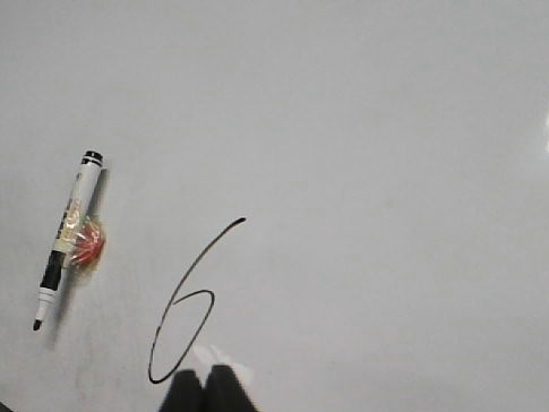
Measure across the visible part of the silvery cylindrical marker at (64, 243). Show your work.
Actual span ≈ 13.8 cm
Endpoints: (36, 329), (95, 152)
Apparent span = sqrt((95 - 36)^2 + (329 - 152)^2) = 187 px
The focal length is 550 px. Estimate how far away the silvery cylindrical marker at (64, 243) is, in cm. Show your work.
Distance from the camera = focal length * actual span / apparent span = 550 * 13.8 / 187 = 40.6 cm
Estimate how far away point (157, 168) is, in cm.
40.4
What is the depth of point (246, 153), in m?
0.360
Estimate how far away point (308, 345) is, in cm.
29.7
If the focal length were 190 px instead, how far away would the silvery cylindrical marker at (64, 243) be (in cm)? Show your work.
Distance from the camera = focal length * actual span / apparent span = 190 * 13.8 / 187 = 14.0 cm
